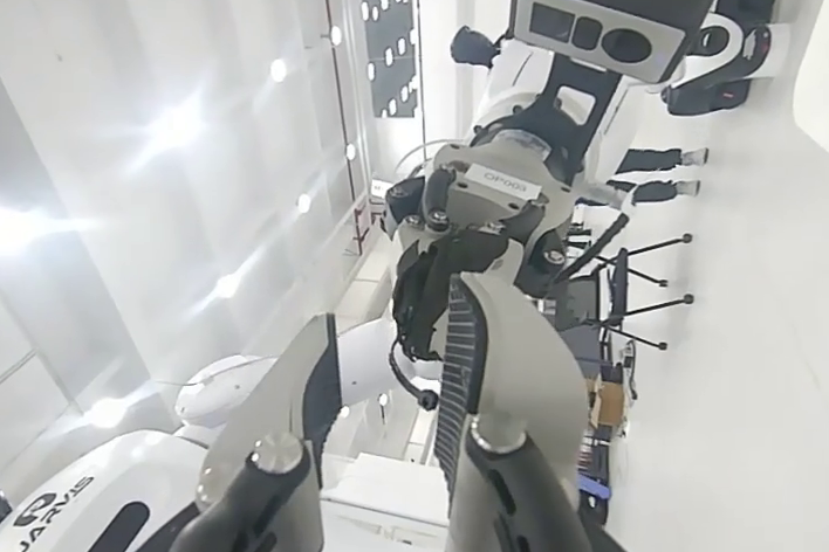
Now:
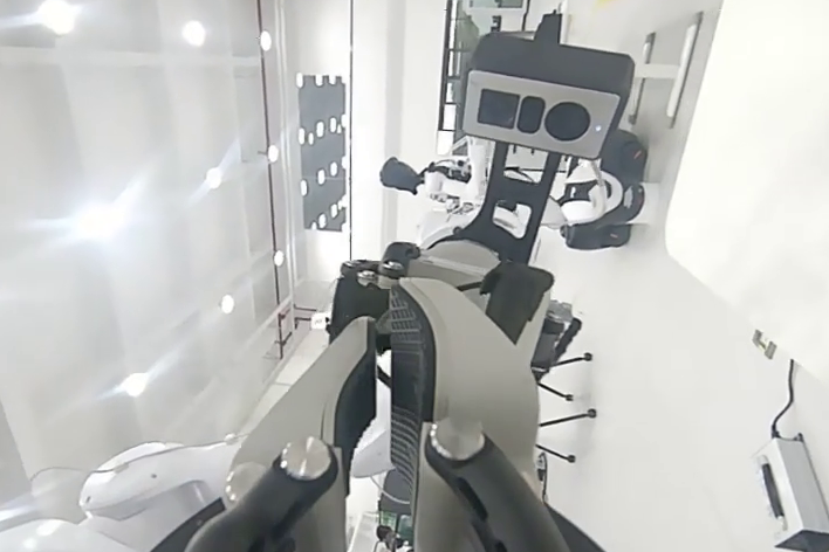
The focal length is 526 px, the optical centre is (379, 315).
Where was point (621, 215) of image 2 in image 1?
[738, 69]
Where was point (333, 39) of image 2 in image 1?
out of view
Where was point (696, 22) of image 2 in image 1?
out of view
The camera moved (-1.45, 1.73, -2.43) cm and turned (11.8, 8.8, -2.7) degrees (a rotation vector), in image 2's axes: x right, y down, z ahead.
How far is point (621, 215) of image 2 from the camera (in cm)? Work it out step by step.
Match in image 1: (738, 69)
Lens distortion: small
Without the rotation = (738, 69) rotated by (-11.8, -8.8, 2.7) degrees = (619, 218)
Shift in y = 218 - 215 = 3 px, too small to triangulate
Depth ≈ 271.3 cm
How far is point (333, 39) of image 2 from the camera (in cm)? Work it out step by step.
Match in image 1: out of view, so can't triangulate
Depth ≈ 754.1 cm
